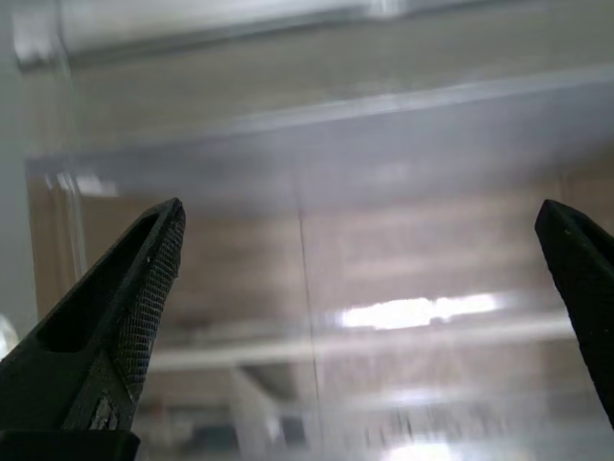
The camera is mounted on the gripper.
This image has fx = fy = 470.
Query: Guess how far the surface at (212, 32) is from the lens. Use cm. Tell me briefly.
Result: The camera sees the surface at (212, 32) at a depth of 31.7 cm.
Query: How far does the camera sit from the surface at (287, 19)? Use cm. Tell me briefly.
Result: From the viewpoint of this photo, the surface at (287, 19) is 31.8 cm away.
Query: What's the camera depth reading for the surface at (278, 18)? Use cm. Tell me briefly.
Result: The surface at (278, 18) has a depth from the camera of 31.7 cm.
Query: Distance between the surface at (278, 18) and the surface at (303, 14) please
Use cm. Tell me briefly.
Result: Measured in 3D, the distance from the surface at (278, 18) to the surface at (303, 14) is 1.7 cm.
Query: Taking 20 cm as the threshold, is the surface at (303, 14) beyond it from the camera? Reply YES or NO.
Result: YES
